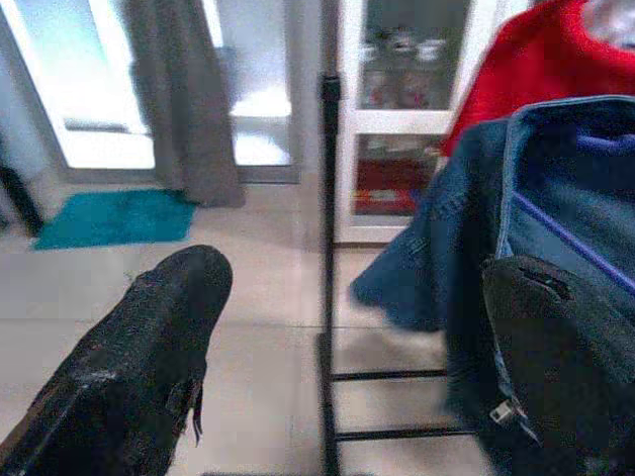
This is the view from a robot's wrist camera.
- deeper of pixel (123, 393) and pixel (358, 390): pixel (358, 390)
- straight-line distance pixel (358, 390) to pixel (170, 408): 94 centimetres
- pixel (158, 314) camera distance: 7 centimetres
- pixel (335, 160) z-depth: 58 centimetres
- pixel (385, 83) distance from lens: 104 centimetres
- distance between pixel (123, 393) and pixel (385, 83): 108 centimetres
